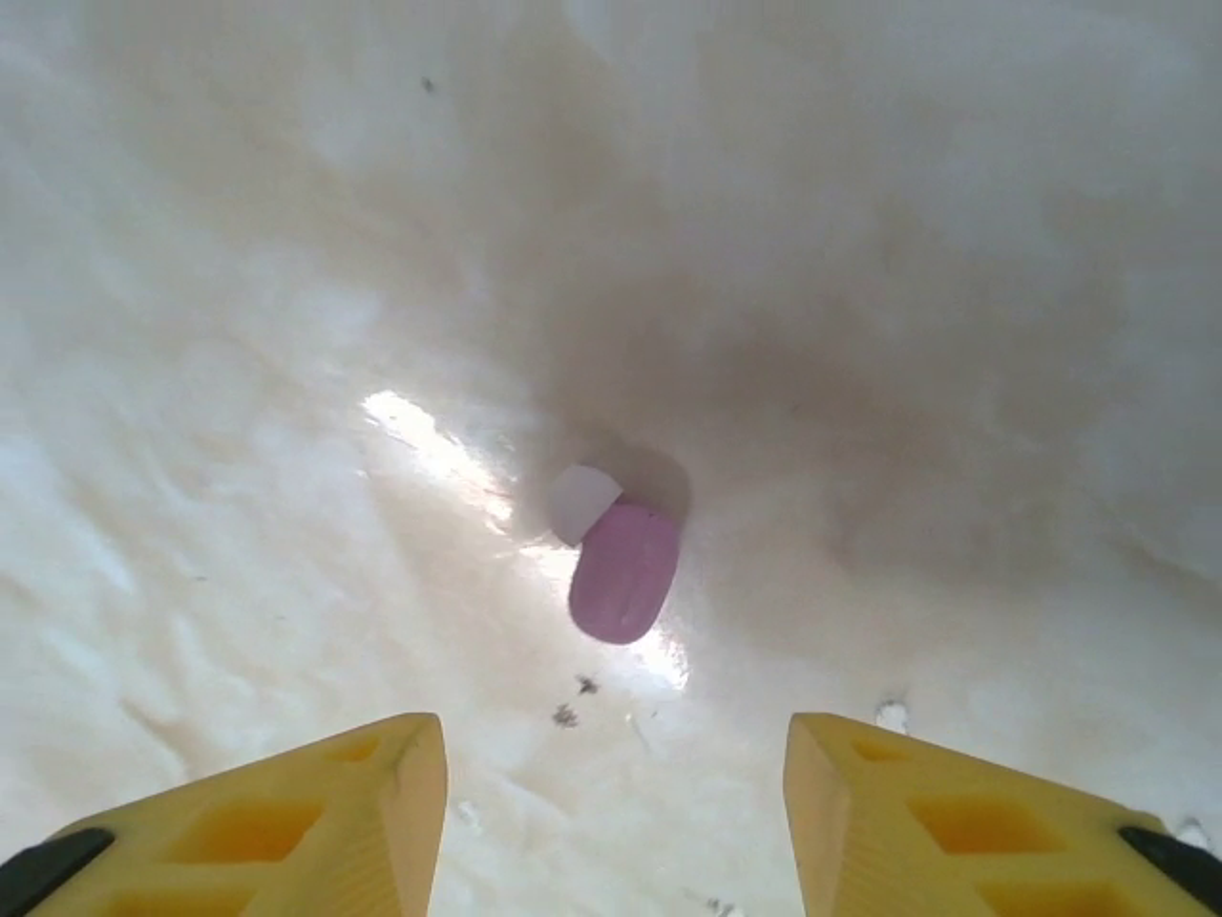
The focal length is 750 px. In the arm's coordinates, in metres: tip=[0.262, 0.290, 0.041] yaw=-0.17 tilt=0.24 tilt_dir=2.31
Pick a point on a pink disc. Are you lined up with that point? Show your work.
Pink disc: pixel (631, 549)
Going straight down, the gripper lands at: (645, 645)
Offset right in the picture ≈ -0.002 m
Offset up in the picture ≈ 0.017 m
Picture right, in the arm's axes = (cos(yaw), sin(yaw)) = (cos(-0.17), sin(-0.17)) = (0.986, -0.169)
Picture up, in the arm's axes = (-sin(yaw), cos(yaw)) = (0.169, 0.986)
Move = offset right × picture right + offset up × picture up = -0.002 × (0.986, -0.169) + 0.017 × (0.169, 0.986) = (0.001, 0.017) m
New position = tip + move = (0.262, 0.290) + (0.001, 0.017) = (0.263, 0.307) m
Length of the move = √(0.001² + 0.017²) = 0.017 m
Lined up (within 0.02 m)? 0.017 < 0.02, so yes
